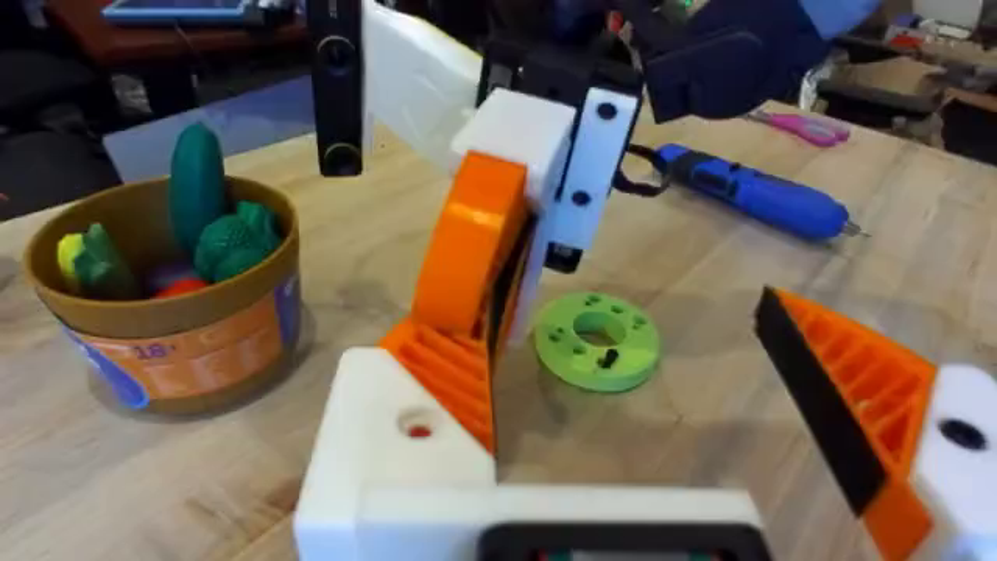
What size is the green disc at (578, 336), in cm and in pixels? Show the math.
Physical span ≈ 8.6 cm
Edge pixels: (537, 322), (656, 362)
Span in the image = sqrt((656 - 537)^2 + (362 - 322)^2) = 126 px
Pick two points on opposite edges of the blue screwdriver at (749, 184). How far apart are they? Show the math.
Physical span ≈ 4.2 cm
Edge pixels: (740, 210), (755, 171)
Span in the image = sqrt((755 - 740)^2 + (210 - 171)^2) = 42 px
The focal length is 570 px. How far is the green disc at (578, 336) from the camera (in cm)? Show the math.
Depth = focal length * physical span / span in the image = 570 * 8.6 / 126 = 38.9 cm
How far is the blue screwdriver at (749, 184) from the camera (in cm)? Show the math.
Depth = focal length * physical span / span in the image = 570 * 4.2 / 42 = 57.0 cm
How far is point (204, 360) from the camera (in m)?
0.312
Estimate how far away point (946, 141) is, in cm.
113.4
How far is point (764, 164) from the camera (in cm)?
71.1
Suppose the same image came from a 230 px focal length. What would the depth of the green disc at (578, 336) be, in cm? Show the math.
Depth = focal length * physical span / span in the image = 230 * 8.6 / 126 = 15.7 cm
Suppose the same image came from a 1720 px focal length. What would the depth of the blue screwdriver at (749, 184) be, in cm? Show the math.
Depth = focal length * physical span / span in the image = 1720 * 4.2 / 42 = 172.0 cm
